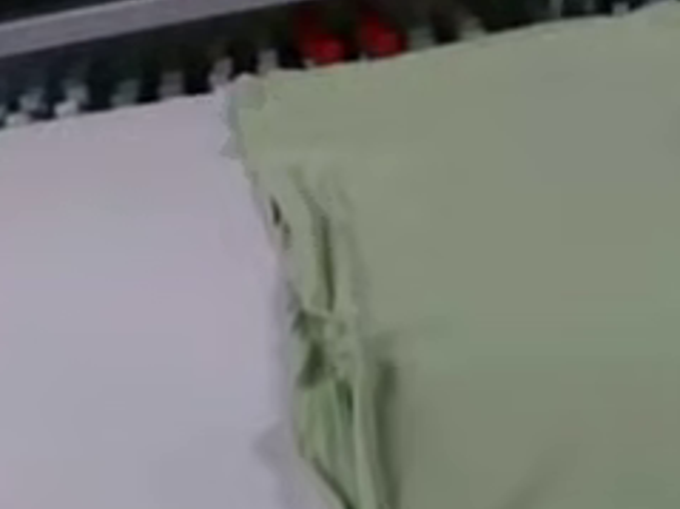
Input: Which of the spot at pixel (x=615, y=163) and the spot at pixel (x=510, y=462) is at the front, depth-wise?
Output: the spot at pixel (x=510, y=462)
Input: What's the z-distance of the spot at pixel (x=530, y=92) from the camera?
Output: 0.539 metres
Input: I want to know how far the spot at pixel (x=379, y=263) is from the camera.
Output: 0.397 metres
